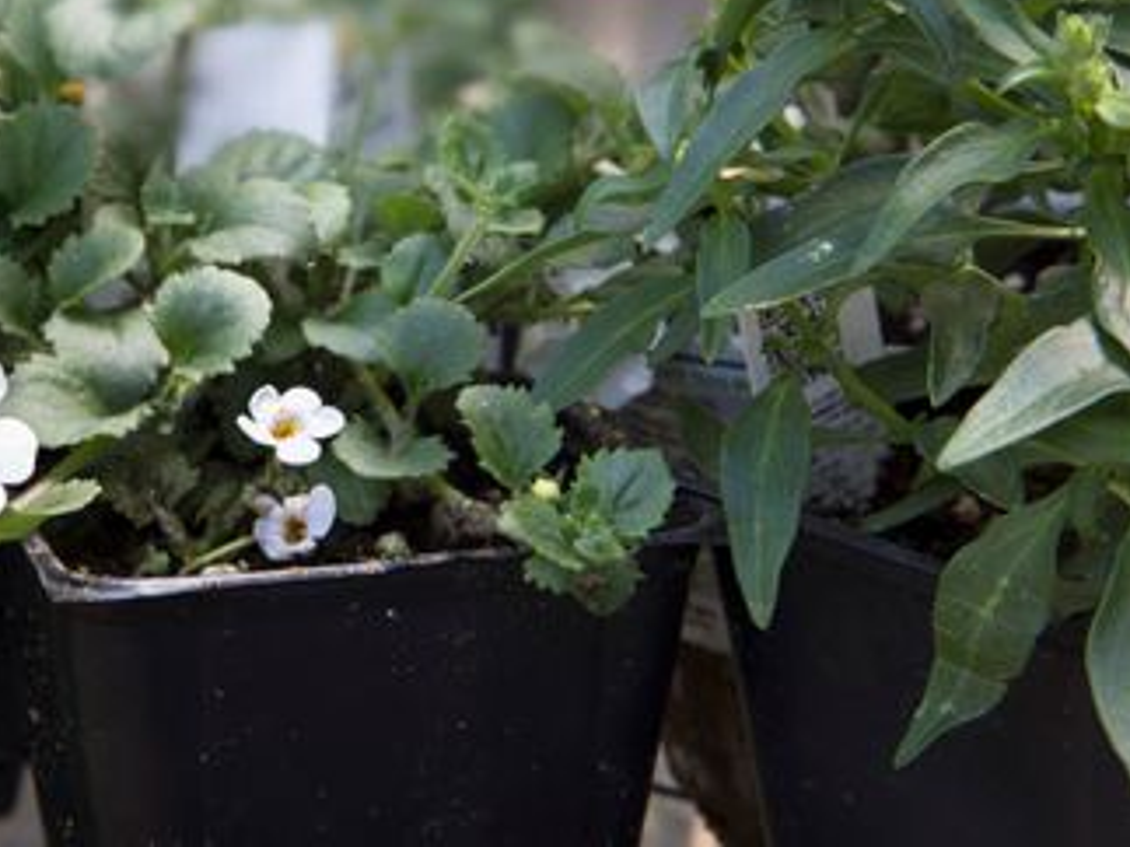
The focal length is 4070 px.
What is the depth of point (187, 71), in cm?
68.4
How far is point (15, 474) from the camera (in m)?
0.514
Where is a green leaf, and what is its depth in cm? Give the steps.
Pixel: (988, 621)
Endpoints: (904, 764), (1051, 495)
Size in the image = sqrt((1051 - 904)**2 + (764 - 495)**2) = 307 px
True size ~ 3.8 cm
Depth = focal length * true size / size in the image = 4070 * 3.8 / 307 = 50.4 cm
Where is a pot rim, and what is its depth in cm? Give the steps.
Pixel: (330, 572)
Endpoints: (43, 586), (715, 523)
Size in the image = sqrt((715 - 43)**2 + (586 - 523)**2) = 675 px
True size ~ 8.6 cm
Depth = focal length * true size / size in the image = 4070 * 8.6 / 675 = 51.9 cm
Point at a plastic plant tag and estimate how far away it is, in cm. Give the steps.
Pixel: (257, 85)
Endpoints: (183, 117), (334, 50)
Size in the image = sqrt((334 - 183)**2 + (117 - 50)**2) = 165 px
True size ~ 2.7 cm
Depth = focal length * true size / size in the image = 4070 * 2.7 / 165 = 66.6 cm
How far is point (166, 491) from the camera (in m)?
0.546
